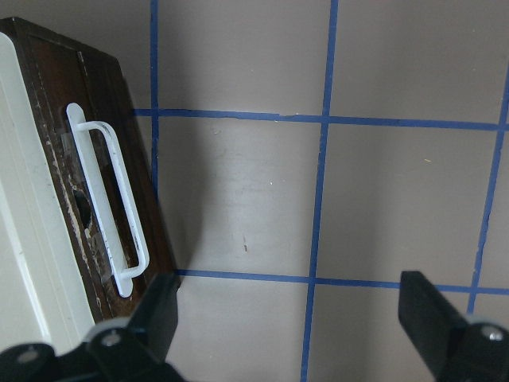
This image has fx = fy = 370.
(1) How much distance separates the camera from the handle at (122, 274)?
Solution: 38.8 centimeters
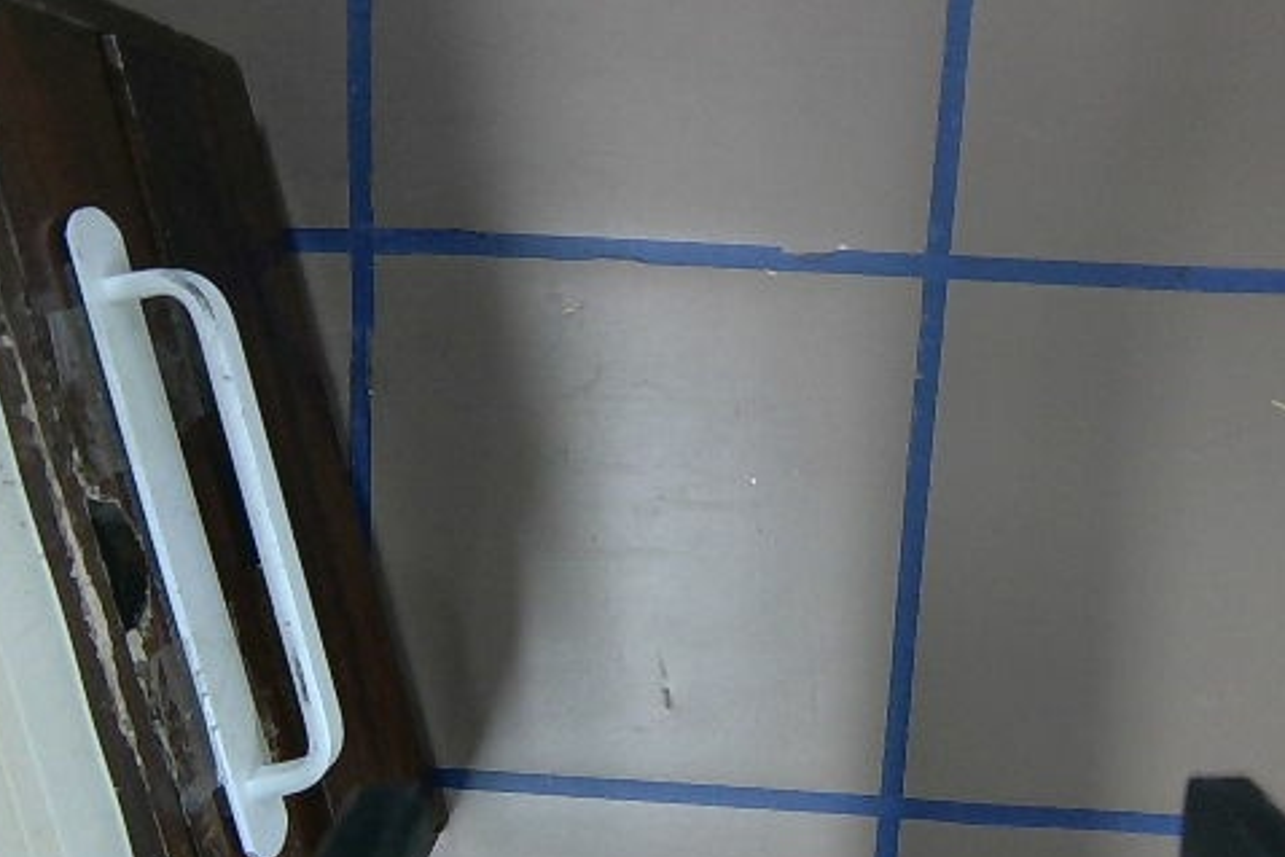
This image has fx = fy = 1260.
(2) How much distance separates the camera from the handle at (114, 291)?
Solution: 36.2 centimeters
